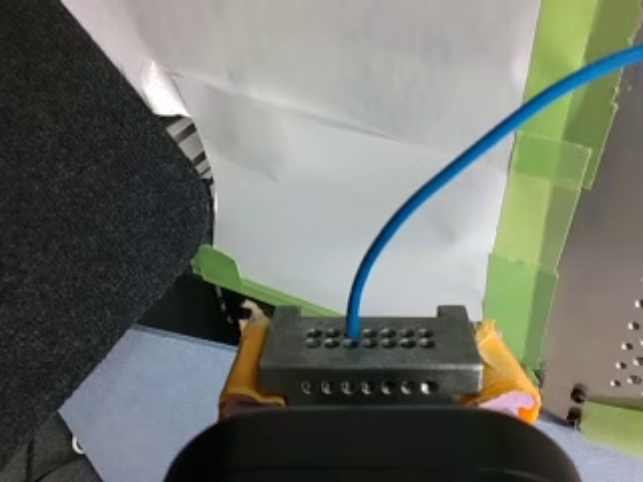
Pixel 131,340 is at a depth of 57.8 cm.
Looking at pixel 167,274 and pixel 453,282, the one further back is pixel 167,274.
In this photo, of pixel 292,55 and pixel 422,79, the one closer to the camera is pixel 422,79.
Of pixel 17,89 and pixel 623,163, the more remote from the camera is pixel 17,89.
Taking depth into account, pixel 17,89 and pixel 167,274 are 17.2 cm apart.
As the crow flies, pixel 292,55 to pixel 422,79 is 9.5 cm.
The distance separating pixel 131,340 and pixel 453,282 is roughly 32.1 cm.
